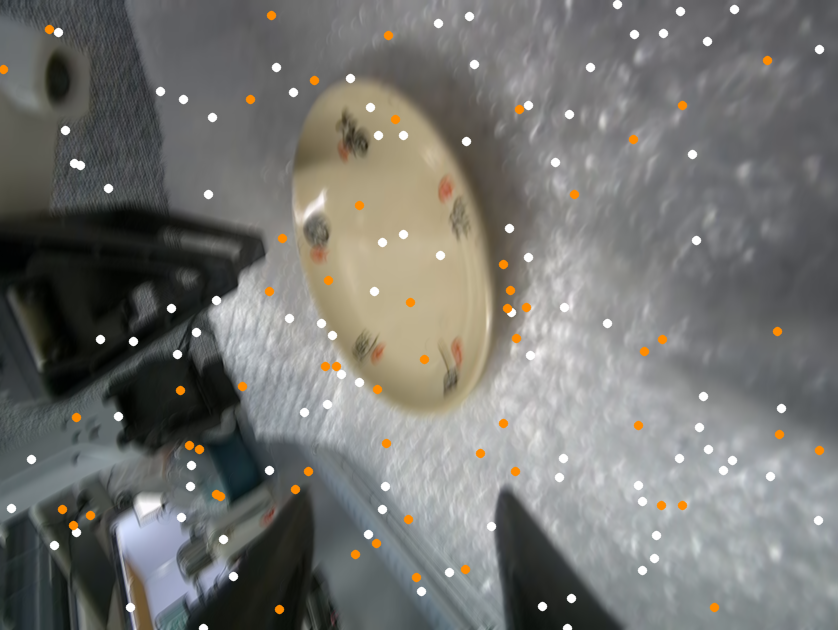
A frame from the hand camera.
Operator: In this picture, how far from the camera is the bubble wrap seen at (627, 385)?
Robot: Approximately 12.0cm.
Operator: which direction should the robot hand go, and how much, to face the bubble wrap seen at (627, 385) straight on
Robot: Right by 7.4cm; up by 1.2cm.
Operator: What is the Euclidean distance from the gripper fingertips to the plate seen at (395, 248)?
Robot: Approximately 11.8cm.
